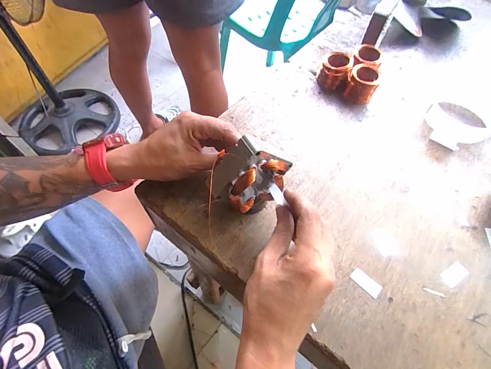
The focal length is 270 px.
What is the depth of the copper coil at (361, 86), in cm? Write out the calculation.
Edges: (370, 65), (352, 104)
True size ~ 7.1 cm
Apparent size = sqrt((370 - 352)**2 + (104 - 65)**2) = 43 px
Depth = focal length * true size / apparent size = 270 * 7.1 / 43 = 44.6 cm
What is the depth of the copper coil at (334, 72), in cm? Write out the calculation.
Edges: (334, 51), (334, 92)
True size ~ 7.0 cm
Apparent size = 92 - 51 = 41 px
Depth = focal length * true size / apparent size = 270 * 7.0 / 41 = 46.1 cm
